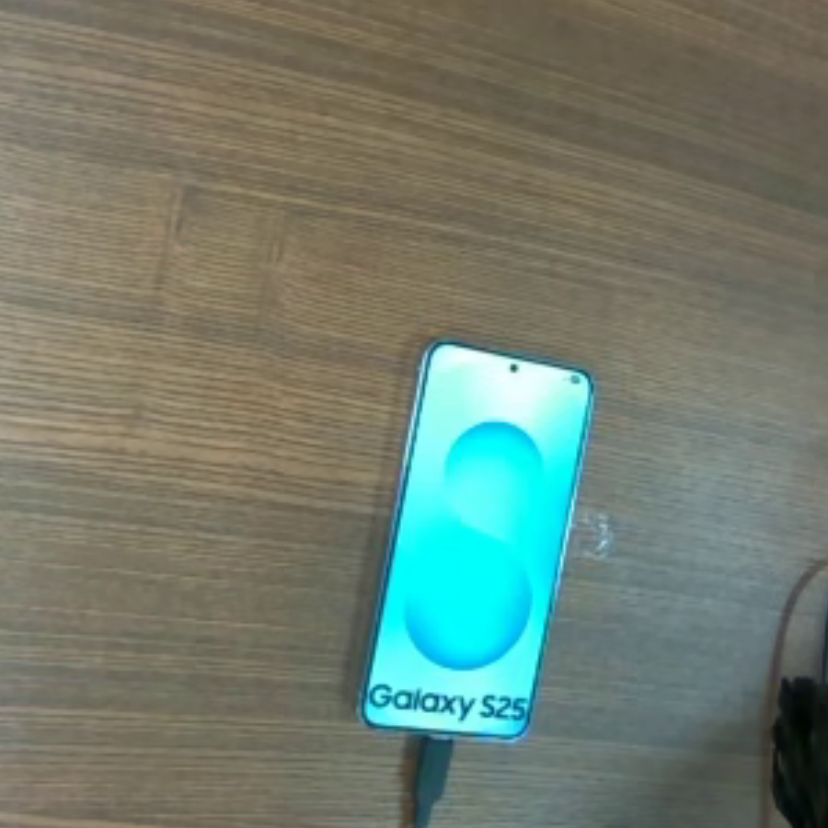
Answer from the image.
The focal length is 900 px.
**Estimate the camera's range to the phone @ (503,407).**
Its depth is about 33.9 centimetres.

